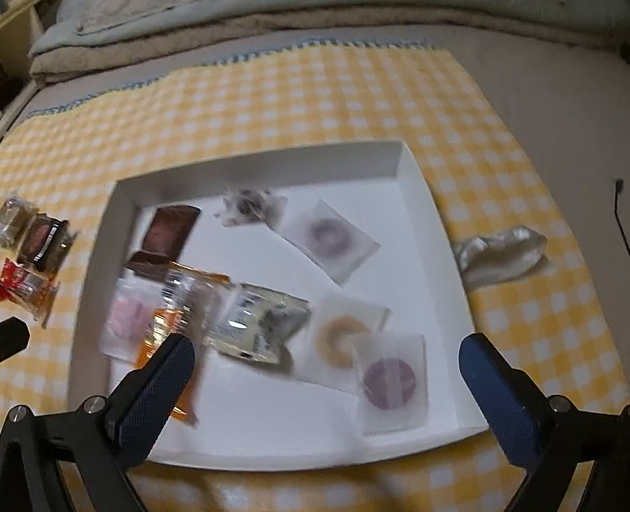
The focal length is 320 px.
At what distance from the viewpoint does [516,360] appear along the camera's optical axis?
223 mm

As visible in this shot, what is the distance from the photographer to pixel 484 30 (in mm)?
592

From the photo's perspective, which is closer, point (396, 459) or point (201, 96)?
point (396, 459)

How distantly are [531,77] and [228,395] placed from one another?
0.748 metres

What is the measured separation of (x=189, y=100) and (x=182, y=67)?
0.746ft

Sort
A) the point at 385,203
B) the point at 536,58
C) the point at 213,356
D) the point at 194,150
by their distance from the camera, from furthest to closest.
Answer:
the point at 536,58 > the point at 194,150 > the point at 385,203 > the point at 213,356

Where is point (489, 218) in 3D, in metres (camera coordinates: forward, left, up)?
(0.296, -0.181, 0.038)

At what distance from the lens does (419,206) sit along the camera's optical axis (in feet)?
0.923

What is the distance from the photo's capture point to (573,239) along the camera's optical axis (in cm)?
27.1

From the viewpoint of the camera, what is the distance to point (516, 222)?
291 millimetres

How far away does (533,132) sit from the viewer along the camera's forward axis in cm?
38.5

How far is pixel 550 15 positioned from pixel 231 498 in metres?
1.207

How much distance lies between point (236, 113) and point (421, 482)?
0.468 m

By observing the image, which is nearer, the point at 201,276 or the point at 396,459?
the point at 396,459

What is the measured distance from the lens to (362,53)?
0.472 m

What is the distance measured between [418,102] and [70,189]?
1.713 ft

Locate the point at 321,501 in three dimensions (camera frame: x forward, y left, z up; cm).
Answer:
(18.7, -0.3, -18.2)

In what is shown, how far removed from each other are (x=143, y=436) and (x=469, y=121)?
0.465 metres

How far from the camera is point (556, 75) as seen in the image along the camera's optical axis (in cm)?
48.9

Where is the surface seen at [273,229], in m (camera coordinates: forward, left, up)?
(0.304, 0.040, 0.025)

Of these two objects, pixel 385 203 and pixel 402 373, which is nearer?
pixel 402 373

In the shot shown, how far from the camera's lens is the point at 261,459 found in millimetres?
204

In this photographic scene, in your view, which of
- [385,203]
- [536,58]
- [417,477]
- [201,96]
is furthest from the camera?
[536,58]
